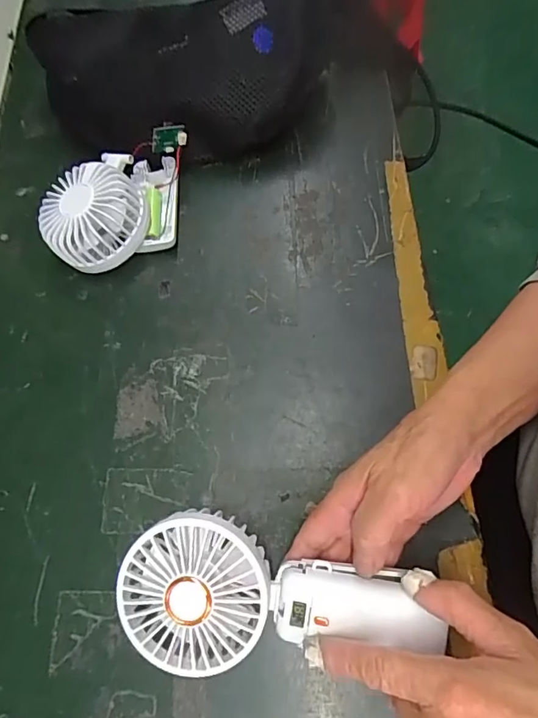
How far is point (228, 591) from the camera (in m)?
0.26
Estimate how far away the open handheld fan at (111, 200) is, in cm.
41.1
